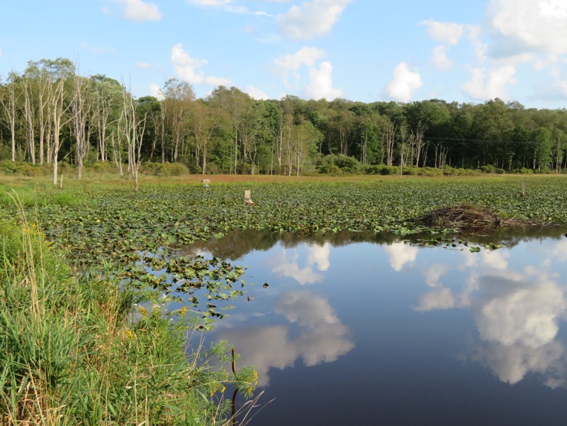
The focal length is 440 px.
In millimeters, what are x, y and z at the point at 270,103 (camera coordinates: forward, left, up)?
(67312, 2005, 16743)

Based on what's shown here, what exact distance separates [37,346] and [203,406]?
1.53 meters

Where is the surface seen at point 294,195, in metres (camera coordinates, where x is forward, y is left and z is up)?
(25.70, -0.64, 1.01)

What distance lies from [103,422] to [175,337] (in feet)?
6.29

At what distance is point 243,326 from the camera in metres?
6.21

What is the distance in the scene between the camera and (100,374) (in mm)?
3277

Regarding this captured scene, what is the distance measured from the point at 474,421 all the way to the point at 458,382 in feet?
2.37

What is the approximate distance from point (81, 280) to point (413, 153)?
2743 inches

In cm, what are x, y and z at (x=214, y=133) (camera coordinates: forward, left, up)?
(5288, 830, 949)

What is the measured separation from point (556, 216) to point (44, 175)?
3318 centimetres

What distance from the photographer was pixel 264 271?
9.48m

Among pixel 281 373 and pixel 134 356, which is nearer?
pixel 134 356

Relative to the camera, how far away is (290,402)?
4.40 metres

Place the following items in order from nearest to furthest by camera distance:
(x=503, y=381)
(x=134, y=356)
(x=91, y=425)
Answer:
(x=91, y=425)
(x=134, y=356)
(x=503, y=381)

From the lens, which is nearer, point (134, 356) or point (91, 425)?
point (91, 425)

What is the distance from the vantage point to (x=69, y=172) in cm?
3566

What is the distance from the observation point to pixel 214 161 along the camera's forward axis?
54.0 meters

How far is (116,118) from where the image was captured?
5106 centimetres

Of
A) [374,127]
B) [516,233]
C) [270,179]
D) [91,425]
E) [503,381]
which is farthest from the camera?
[374,127]

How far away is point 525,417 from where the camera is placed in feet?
13.6

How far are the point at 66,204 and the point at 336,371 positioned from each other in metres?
16.0

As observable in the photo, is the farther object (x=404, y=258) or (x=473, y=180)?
(x=473, y=180)

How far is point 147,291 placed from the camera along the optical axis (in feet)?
19.2
